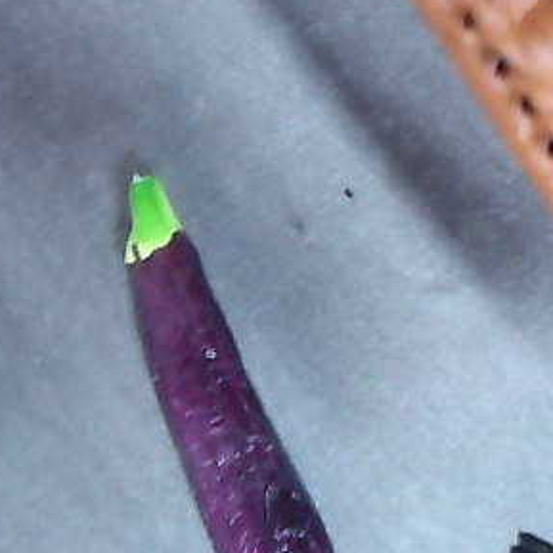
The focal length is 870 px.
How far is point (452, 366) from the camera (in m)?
0.347
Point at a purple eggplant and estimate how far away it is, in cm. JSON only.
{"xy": [232, 433], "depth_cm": 30.7}
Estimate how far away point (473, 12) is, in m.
0.192
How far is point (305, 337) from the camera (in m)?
0.345
